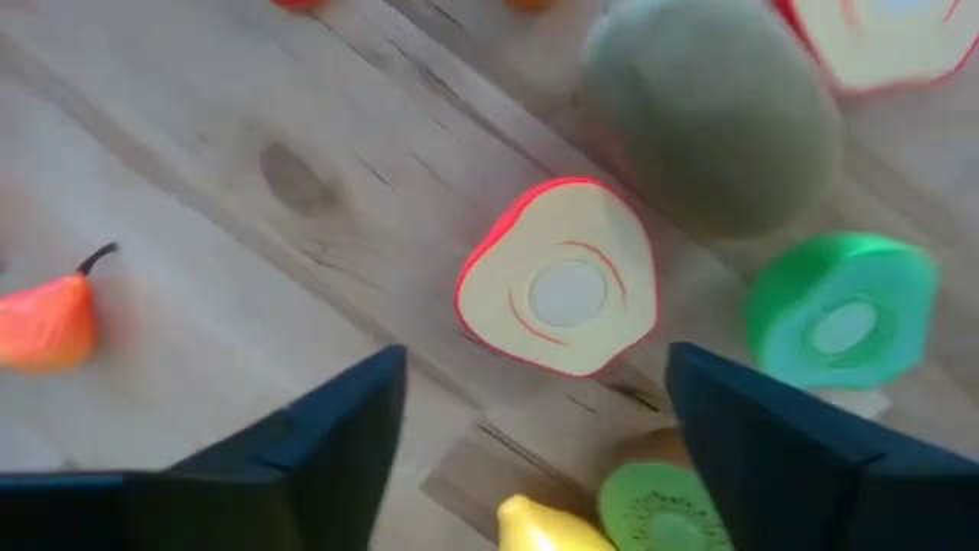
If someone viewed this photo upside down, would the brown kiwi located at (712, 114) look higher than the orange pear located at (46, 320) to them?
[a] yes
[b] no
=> [b] no
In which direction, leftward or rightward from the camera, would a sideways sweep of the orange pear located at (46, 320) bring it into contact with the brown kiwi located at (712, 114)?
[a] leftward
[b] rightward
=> [b] rightward
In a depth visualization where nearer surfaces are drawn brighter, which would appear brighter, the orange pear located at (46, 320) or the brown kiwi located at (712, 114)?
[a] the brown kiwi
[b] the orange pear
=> [a] the brown kiwi
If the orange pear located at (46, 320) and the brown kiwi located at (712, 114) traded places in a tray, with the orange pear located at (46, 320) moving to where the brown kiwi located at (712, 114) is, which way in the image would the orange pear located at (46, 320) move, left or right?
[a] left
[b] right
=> [b] right
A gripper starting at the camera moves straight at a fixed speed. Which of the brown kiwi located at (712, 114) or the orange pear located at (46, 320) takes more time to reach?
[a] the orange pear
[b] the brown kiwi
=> [a] the orange pear
